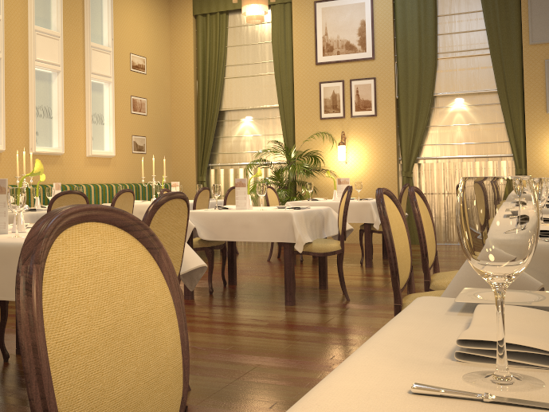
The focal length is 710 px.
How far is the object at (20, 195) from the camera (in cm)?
361.5
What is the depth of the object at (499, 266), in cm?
79.2
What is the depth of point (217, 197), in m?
6.243
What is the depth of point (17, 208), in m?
3.201
